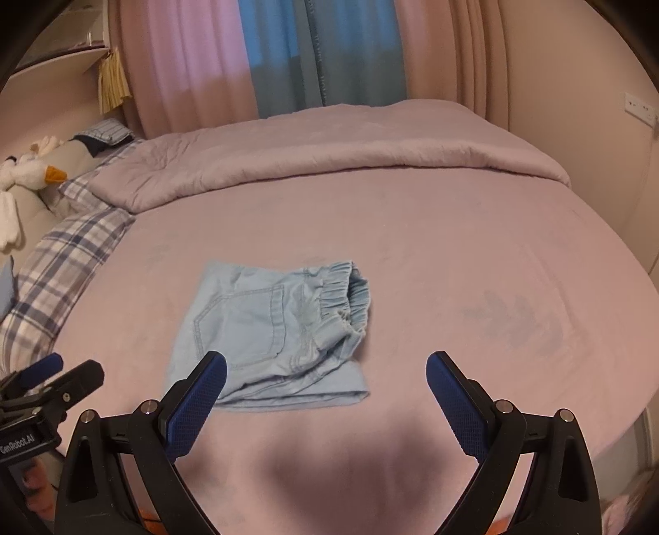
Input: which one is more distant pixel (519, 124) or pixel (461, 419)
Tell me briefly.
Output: Of pixel (519, 124) and pixel (461, 419), the one sitting further away is pixel (519, 124).
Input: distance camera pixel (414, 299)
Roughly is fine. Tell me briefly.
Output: The distance from the camera to pixel (414, 299) is 33 cm.
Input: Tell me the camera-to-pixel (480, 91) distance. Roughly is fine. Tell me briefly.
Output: The distance between the lens and pixel (480, 91) is 108 cm.
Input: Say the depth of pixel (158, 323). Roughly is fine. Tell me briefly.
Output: The distance between the lens and pixel (158, 323) is 35 cm.
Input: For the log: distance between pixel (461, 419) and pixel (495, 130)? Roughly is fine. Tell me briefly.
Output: The distance from pixel (461, 419) to pixel (495, 130) is 129 cm.
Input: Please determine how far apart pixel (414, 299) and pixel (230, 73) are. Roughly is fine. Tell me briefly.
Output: A straight line from pixel (414, 299) to pixel (230, 73) would be 165 cm long.
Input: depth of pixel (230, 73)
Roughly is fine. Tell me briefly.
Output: In this image, the depth of pixel (230, 73) is roughly 109 cm.
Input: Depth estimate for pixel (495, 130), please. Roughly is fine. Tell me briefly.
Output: Relative to the camera, pixel (495, 130) sits at a depth of 85 cm.
